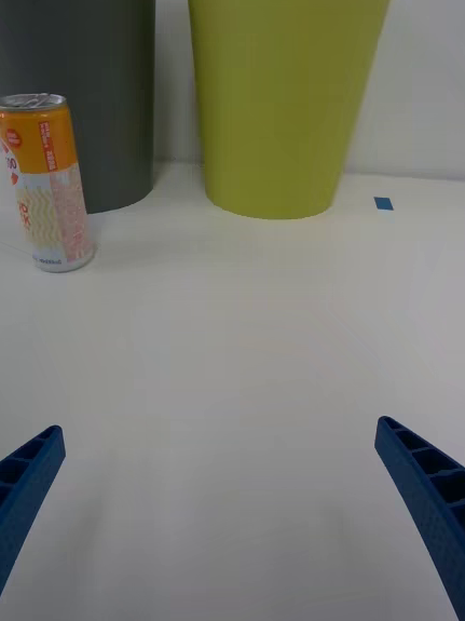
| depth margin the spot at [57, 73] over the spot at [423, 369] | 8.2 centimeters. |
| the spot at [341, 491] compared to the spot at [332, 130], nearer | The spot at [341, 491]. |
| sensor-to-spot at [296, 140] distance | 41.7 centimeters. |
